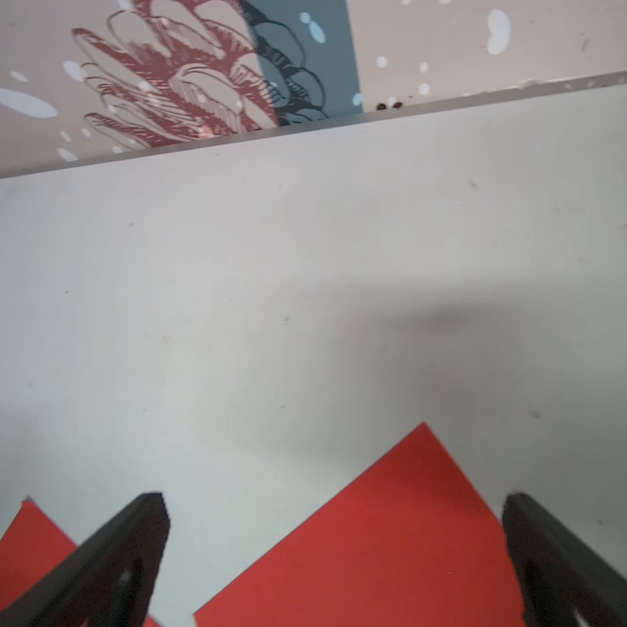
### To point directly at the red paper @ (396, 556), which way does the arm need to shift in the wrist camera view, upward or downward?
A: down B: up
A

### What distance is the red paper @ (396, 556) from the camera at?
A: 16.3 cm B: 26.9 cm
A

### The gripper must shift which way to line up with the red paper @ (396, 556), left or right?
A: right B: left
A

